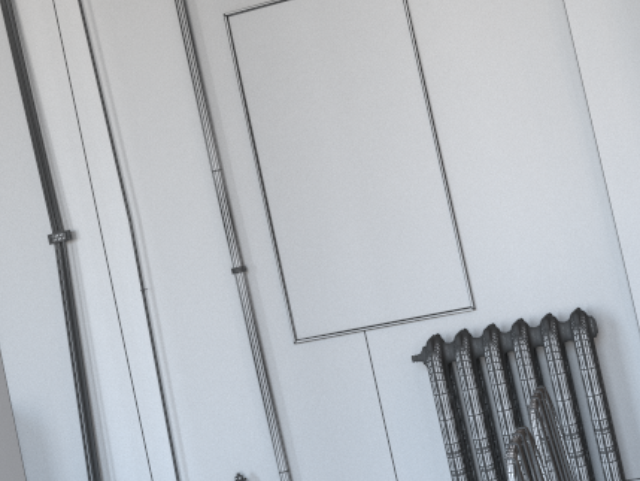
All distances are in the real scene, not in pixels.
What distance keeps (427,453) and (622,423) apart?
0.73 metres

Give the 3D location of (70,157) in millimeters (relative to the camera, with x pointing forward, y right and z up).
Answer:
(5415, -1032, 343)

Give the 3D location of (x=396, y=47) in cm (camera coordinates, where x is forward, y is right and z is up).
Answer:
(508, 29, 74)

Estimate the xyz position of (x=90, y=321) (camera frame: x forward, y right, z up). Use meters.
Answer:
(5.43, -0.95, -0.34)

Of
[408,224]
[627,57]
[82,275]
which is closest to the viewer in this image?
[627,57]

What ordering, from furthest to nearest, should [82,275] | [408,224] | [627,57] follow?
[82,275], [408,224], [627,57]

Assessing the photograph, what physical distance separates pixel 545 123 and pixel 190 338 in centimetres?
163

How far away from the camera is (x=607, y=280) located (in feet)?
16.2

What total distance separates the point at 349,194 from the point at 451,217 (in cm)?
40

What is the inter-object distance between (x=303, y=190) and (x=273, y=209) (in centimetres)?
14

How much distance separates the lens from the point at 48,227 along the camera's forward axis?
17.9 feet

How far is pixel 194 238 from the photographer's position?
5.31 meters

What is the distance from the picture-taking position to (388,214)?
5.11 meters

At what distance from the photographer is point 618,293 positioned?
4.94 m

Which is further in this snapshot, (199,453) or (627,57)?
(199,453)

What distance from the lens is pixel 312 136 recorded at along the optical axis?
517cm

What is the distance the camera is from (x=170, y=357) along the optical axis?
17.6ft

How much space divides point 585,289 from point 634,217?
0.36m

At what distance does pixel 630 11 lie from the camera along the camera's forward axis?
4.72 metres

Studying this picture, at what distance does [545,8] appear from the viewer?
16.2ft

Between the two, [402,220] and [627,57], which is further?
[402,220]

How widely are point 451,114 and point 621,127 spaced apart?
64 centimetres

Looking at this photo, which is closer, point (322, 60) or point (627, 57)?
point (627, 57)
